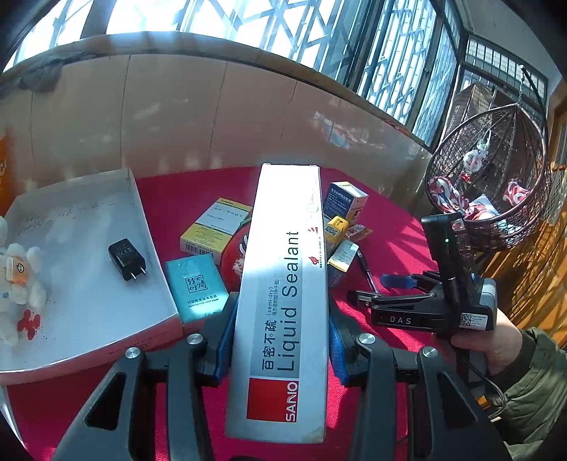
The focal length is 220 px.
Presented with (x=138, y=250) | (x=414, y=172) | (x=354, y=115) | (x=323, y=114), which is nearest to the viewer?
(x=138, y=250)

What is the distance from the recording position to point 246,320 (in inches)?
3.70

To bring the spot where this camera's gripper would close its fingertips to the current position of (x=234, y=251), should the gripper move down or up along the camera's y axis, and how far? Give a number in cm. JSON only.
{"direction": "up", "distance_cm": 2.3}

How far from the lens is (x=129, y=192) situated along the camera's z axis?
1.009 feet

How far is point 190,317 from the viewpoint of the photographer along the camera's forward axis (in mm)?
159

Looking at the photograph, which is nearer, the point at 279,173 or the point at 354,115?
the point at 279,173

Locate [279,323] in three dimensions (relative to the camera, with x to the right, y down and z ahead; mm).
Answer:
(-1, 37, 93)

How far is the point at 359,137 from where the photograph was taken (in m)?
0.75

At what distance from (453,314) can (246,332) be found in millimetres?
168

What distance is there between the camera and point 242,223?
0.942ft

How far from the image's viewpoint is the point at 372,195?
1.967 ft

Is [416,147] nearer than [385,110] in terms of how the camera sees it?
No

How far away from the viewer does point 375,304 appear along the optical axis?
203 millimetres

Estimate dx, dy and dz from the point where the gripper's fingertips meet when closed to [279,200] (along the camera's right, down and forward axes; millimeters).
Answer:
(0, -60, 5)

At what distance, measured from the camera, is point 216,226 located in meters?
0.27

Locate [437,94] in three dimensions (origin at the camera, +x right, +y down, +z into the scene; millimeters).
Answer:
(1497, -1395, 1326)

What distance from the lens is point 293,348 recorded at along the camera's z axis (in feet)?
0.28

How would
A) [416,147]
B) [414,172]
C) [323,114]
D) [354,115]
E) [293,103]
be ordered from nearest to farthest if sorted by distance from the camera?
[293,103] → [323,114] → [354,115] → [416,147] → [414,172]

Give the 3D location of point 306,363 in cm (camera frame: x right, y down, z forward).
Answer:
(1.1, 5.2, 8.1)

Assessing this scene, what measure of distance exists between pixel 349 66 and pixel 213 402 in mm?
994

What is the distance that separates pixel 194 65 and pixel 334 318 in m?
0.46

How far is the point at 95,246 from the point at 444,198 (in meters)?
1.62

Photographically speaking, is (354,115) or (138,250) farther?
(354,115)

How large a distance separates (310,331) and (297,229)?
5.7 centimetres

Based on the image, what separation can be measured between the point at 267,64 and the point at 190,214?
41.9cm

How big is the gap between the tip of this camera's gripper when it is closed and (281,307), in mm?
33

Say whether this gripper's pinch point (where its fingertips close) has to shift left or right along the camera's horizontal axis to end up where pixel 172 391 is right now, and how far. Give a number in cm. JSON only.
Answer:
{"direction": "left", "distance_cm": 3.4}
